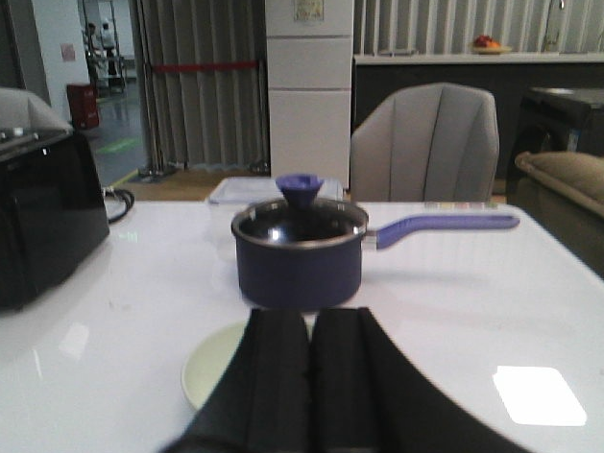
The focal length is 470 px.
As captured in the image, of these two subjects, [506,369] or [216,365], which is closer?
[216,365]

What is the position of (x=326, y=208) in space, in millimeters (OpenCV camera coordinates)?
(32, -23, 608)

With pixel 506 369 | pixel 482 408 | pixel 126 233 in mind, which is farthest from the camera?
pixel 126 233

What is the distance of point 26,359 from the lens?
0.491 meters

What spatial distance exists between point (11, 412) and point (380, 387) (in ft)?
1.486

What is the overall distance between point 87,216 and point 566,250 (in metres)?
0.724

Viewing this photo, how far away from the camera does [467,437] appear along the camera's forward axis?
0.227 ft

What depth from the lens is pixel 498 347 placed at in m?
0.506

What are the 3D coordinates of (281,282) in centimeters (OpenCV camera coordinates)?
(-2.4, 6.6, 55.6)

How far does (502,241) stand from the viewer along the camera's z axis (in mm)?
776

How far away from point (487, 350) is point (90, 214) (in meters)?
0.567

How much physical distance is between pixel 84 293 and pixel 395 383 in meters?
0.618

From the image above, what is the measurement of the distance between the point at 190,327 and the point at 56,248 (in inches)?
8.78

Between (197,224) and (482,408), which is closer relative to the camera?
(482,408)

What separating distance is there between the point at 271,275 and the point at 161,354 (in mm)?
146

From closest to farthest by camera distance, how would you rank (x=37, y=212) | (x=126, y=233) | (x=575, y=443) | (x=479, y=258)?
1. (x=575, y=443)
2. (x=37, y=212)
3. (x=479, y=258)
4. (x=126, y=233)

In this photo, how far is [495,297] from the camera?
0.606 metres

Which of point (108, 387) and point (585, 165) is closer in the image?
point (108, 387)

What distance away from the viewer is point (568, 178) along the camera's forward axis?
4.891 feet

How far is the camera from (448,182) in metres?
1.590

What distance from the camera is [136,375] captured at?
46.6 cm

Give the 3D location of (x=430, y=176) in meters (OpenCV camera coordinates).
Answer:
(0.449, -0.176, 1.650)

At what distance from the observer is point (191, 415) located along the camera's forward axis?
419 mm
